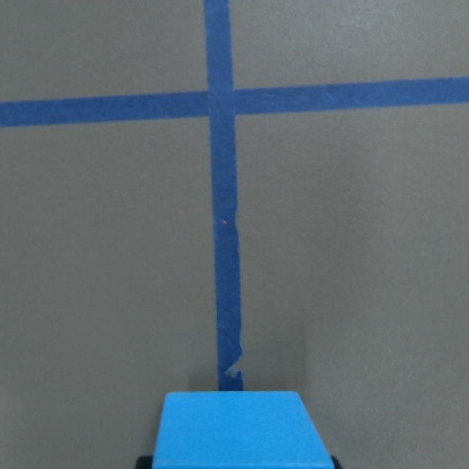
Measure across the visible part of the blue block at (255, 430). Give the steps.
Real size ≈ 4.7 cm
Opposite edges: (159, 430), (316, 430)
Size in pixels = 316 − 159 = 157 px
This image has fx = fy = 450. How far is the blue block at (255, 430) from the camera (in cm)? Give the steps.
Distance from the camera = focal length × real size / size in pixels = 450 × 4.7 / 157 = 13.5 cm
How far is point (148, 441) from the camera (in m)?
0.181
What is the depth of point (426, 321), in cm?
17.6
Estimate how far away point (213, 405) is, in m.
0.152
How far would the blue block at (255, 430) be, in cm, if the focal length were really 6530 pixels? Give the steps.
Distance from the camera = focal length × real size / size in pixels = 6530 × 4.7 / 157 = 195.5 cm
